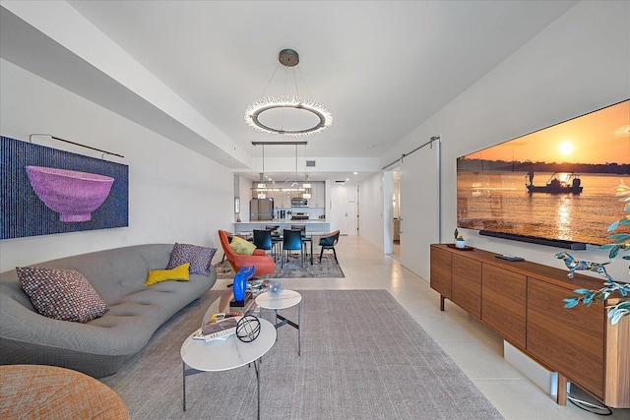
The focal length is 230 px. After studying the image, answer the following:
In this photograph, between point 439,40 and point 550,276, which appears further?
point 439,40

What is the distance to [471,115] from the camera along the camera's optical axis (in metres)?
3.25

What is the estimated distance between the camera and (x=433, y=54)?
2.58 m

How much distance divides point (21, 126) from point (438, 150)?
5170 mm

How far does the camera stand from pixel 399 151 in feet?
19.3

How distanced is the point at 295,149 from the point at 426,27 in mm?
4680

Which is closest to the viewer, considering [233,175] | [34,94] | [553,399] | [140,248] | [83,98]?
[553,399]

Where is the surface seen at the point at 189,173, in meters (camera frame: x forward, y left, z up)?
(5.06, 2.71, 0.79)

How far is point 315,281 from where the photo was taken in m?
4.57

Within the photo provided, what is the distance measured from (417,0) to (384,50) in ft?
1.99

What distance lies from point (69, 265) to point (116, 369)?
120cm

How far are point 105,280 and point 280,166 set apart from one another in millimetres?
5498

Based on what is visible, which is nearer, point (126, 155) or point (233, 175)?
point (126, 155)

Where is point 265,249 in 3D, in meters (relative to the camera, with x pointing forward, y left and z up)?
(5.79, 1.23, -0.97)

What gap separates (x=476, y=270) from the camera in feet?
8.14

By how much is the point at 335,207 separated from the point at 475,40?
31.9ft

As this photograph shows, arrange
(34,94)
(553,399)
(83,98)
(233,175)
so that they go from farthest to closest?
(233,175) > (83,98) > (34,94) > (553,399)

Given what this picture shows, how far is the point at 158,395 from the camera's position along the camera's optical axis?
5.90 feet

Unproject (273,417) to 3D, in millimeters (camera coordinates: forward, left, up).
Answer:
(1610, 287, -1426)

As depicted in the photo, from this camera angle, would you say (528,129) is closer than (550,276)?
No

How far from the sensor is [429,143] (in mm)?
4219

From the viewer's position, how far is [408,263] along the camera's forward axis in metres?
5.34

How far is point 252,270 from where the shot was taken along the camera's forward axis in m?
3.00
